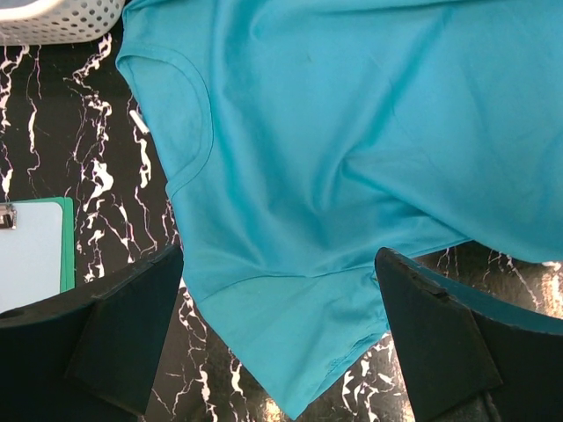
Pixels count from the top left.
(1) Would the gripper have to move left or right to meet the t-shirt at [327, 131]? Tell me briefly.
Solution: Right, I think.
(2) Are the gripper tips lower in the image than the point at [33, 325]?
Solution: No.
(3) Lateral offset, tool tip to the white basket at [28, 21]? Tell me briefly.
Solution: 240 mm left, roughly.
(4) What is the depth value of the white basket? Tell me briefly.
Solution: It's 321 mm away.
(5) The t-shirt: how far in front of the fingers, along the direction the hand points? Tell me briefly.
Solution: Something like 187 mm.
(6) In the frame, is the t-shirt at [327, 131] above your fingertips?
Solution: Yes.
